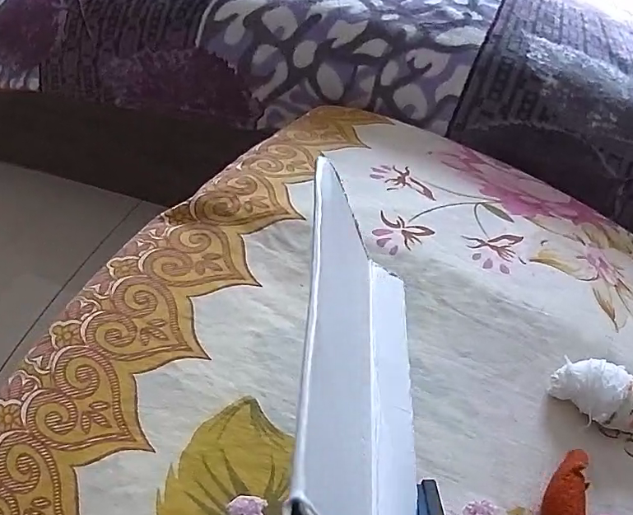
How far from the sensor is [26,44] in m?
0.612

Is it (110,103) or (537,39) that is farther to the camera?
(110,103)

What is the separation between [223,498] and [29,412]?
0.402 ft

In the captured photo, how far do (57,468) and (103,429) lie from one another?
0.108 feet

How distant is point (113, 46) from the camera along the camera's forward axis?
22.41 inches

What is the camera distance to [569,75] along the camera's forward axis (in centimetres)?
44.1

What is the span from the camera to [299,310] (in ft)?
1.000

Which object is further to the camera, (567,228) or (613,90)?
(613,90)

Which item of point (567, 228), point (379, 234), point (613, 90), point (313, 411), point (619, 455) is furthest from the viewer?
point (613, 90)

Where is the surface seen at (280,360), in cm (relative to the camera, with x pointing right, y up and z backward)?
(-2.0, -5.7, -27.8)

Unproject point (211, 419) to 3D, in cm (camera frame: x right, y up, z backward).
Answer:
(-5.5, -8.1, -24.9)

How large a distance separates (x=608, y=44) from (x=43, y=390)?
2.305 feet

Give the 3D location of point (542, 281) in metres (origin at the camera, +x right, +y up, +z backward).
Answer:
(0.158, -0.012, -0.334)

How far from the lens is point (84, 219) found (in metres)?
0.740

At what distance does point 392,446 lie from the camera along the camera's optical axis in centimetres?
10.7

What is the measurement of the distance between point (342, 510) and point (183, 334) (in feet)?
0.713

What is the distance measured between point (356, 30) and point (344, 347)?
449 millimetres

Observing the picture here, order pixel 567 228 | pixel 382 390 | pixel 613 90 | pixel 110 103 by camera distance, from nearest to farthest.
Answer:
pixel 382 390, pixel 567 228, pixel 613 90, pixel 110 103

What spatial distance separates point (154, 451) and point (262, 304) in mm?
111

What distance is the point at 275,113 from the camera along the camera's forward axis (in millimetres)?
548

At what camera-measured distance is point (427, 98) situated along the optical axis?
1.566ft

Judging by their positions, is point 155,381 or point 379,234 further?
point 379,234

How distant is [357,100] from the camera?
507 millimetres
